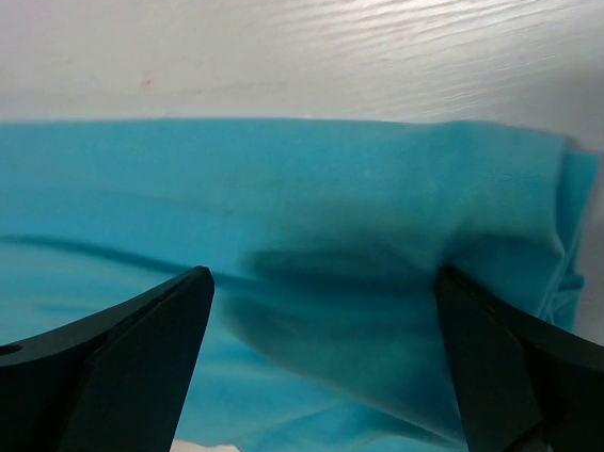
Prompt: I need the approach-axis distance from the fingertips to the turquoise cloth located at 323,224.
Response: 16 mm

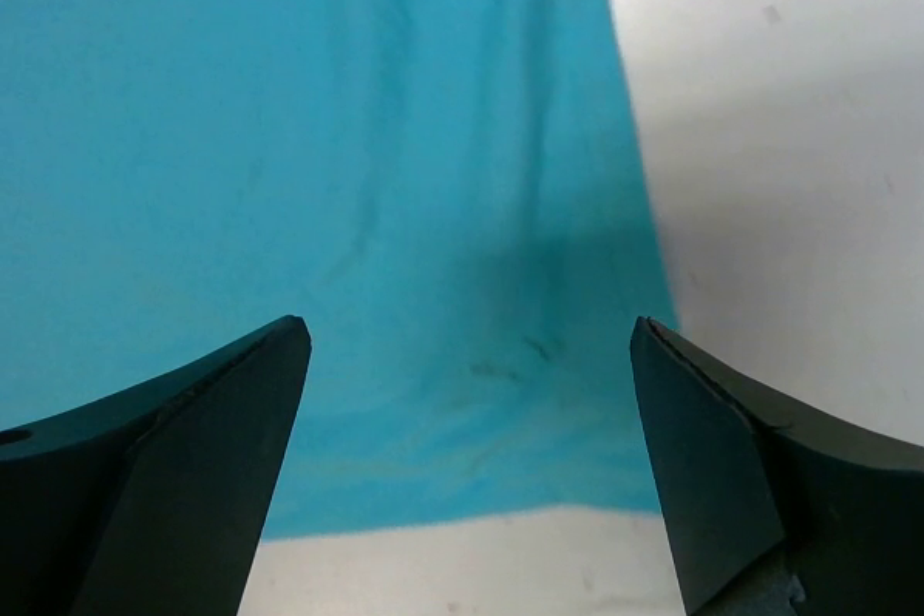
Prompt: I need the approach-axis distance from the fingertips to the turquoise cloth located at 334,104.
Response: 116 mm

